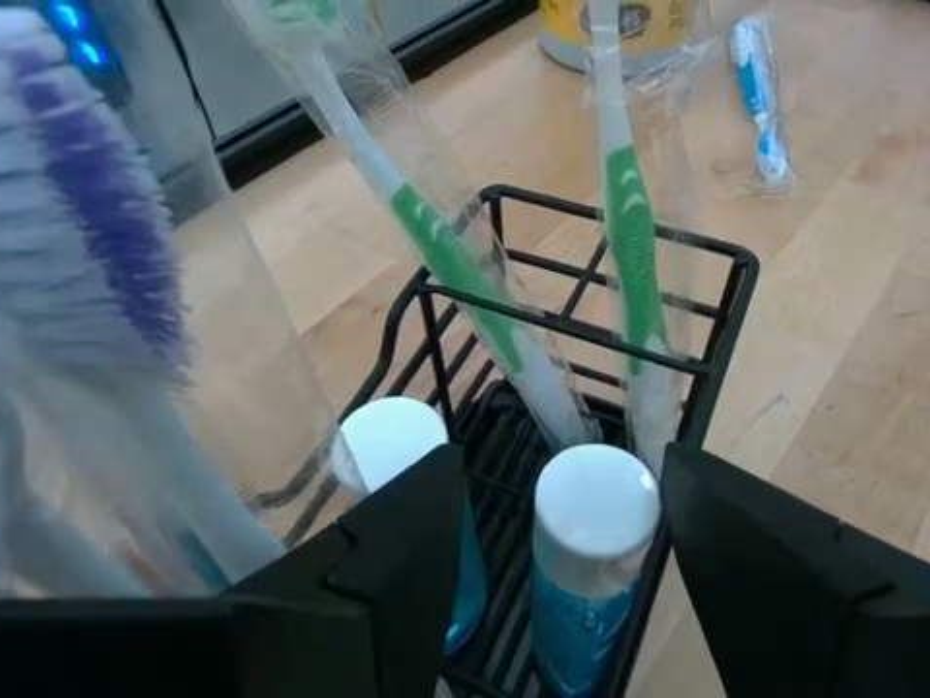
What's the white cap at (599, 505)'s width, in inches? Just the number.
0.8

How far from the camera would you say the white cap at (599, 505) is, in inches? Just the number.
4.3

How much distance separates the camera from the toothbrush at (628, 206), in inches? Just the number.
5.6

